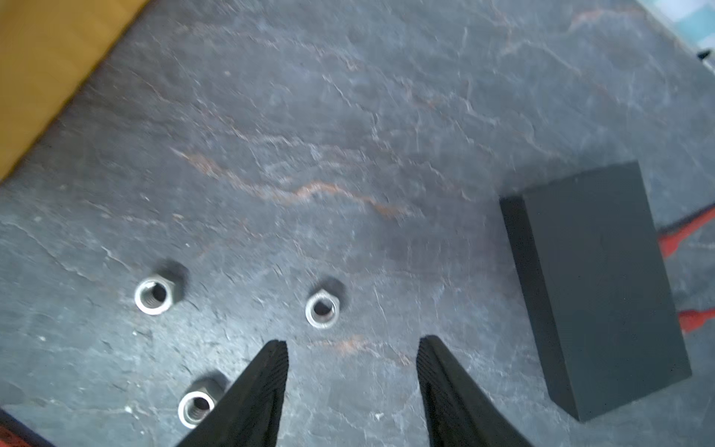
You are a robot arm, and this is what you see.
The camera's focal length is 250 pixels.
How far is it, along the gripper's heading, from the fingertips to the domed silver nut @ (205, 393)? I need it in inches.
1.6 in
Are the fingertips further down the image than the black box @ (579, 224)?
yes
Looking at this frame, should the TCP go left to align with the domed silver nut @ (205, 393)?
yes
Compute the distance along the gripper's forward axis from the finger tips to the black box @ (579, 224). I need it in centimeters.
10.0 cm
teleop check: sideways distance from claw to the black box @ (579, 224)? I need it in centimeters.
16.5 cm to the right
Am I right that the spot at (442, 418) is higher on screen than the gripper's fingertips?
no
